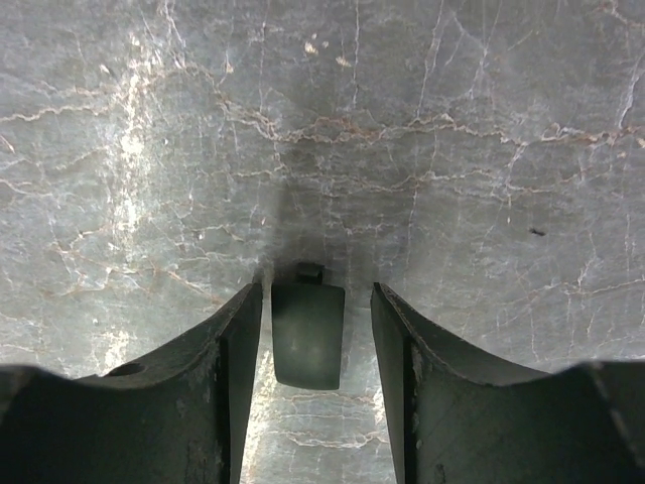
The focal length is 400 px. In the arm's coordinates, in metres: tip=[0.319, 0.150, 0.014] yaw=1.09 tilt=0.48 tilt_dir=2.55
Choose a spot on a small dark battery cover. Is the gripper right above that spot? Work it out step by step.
Small dark battery cover: at (307, 312)
Spot straight below the gripper: (314, 290)
Offset right in the image ≈ -0.003 m
Offset up in the image ≈ -0.007 m
Image right, in the arm's axes = (cos(yaw), sin(yaw)) = (cos(1.09), sin(1.09)) = (0.462, 0.887)
Image up, in the arm's axes = (-sin(yaw), cos(yaw)) = (-0.887, 0.462)
Move = offset right × image right + offset up × image up = -0.003 × (0.462, 0.887) + (-0.007) × (-0.887, 0.462) = (0.005, -0.006) m
Target = tip + move = (0.319, 0.150) + (0.005, -0.006) = (0.324, 0.144) m
Length of the move = √(0.005² + (-0.006)²) = 0.008 m
Lined up (within 0.02 m)? 0.008 < 0.02, so yes
